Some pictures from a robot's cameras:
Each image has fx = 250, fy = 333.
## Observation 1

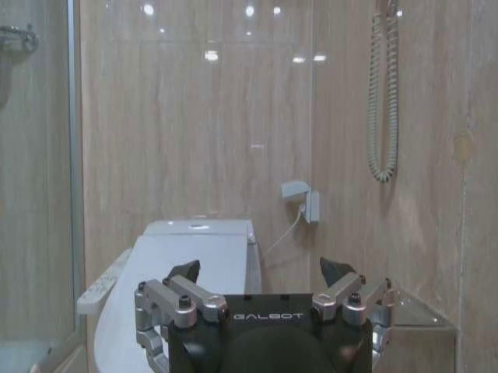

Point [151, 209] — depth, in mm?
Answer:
1051mm
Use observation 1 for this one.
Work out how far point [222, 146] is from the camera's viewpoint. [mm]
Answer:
1058mm
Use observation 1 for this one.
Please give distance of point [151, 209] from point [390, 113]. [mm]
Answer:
913mm
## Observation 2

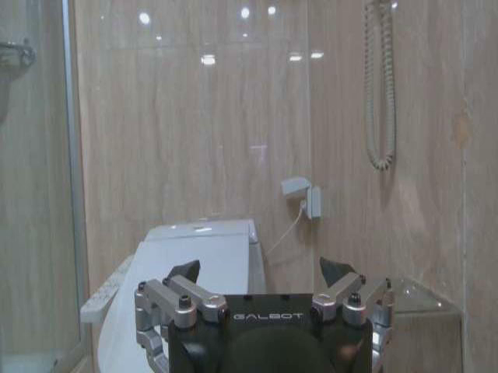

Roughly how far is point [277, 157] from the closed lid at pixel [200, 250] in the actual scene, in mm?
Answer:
465mm
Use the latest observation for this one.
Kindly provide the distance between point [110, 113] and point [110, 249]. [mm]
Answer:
439mm
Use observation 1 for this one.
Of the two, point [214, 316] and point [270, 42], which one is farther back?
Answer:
point [270, 42]
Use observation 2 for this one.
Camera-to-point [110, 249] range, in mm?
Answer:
1040mm
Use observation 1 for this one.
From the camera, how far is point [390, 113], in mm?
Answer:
476mm
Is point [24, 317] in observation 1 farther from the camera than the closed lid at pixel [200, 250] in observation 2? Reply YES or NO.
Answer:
YES
